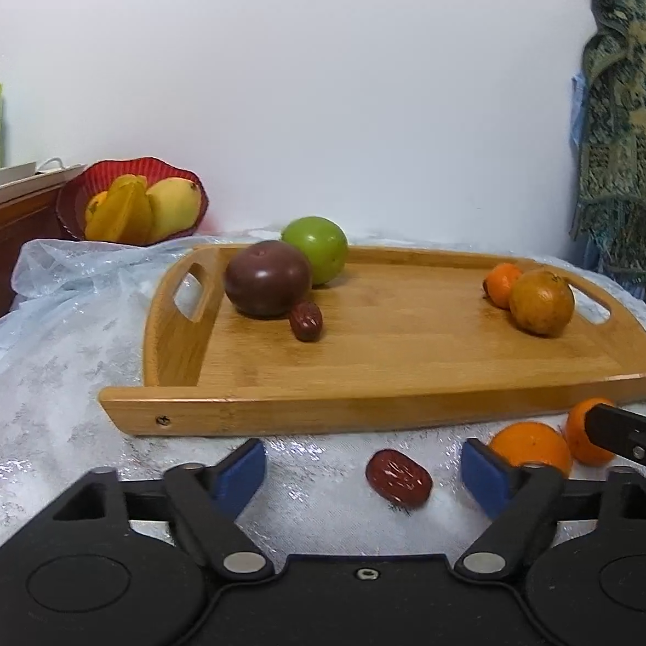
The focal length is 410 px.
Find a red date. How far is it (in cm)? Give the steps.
Location: (399, 475)
Opposite edges: (369, 459), (427, 500)
Span in the image = √((427 − 369)² + (500 − 459)²) = 71 px
Physical span ≈ 3.1 cm
Distance from the camera = focal length × physical span / span in the image = 410 × 3.1 / 71 = 17.9 cm
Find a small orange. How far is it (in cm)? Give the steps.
Location: (502, 284)
Opposite edges: (492, 305), (508, 263)
Span in the image = √((508 − 492)² + (305 − 263)²) = 45 px
Physical span ≈ 4.0 cm
Distance from the camera = focal length × physical span / span in the image = 410 × 4.0 / 45 = 36.4 cm
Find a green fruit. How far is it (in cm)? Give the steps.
Location: (315, 250)
Opposite edges: (300, 219), (339, 275)
Span in the image = √((339 − 300)² + (275 − 219)²) = 68 px
Physical span ≈ 5.8 cm
Distance from the camera = focal length × physical span / span in the image = 410 × 5.8 / 68 = 35.0 cm
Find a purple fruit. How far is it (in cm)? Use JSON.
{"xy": [268, 278], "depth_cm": 26.9}
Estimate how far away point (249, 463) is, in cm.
12.4
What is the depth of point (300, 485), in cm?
17.1
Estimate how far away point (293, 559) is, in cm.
6.2
